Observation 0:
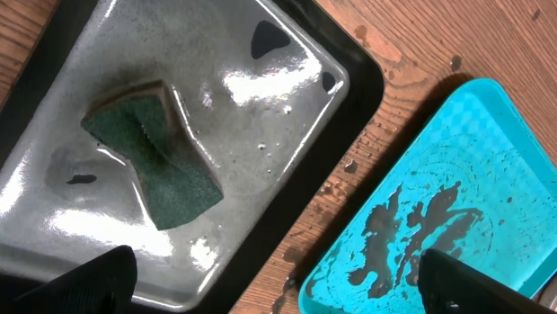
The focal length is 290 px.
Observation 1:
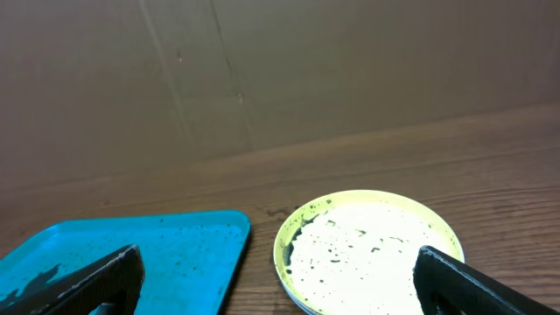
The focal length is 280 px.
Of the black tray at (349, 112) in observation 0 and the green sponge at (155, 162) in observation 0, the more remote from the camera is the black tray.
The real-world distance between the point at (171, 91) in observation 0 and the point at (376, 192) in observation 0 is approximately 21.0 centimetres.
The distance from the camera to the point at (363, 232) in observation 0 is 30.4 centimetres.
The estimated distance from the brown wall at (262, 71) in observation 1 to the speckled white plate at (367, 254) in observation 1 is 39.6 centimetres.
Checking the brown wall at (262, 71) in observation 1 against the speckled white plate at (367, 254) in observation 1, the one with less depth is the speckled white plate.
